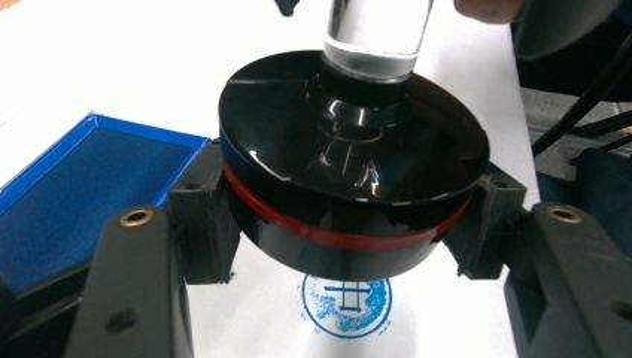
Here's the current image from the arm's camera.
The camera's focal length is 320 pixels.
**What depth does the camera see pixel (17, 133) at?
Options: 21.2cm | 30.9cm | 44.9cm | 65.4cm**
21.2cm

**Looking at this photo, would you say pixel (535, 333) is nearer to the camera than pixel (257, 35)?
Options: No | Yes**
Yes

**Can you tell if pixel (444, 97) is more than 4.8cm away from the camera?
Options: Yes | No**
Yes

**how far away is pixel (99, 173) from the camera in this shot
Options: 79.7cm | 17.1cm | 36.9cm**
17.1cm

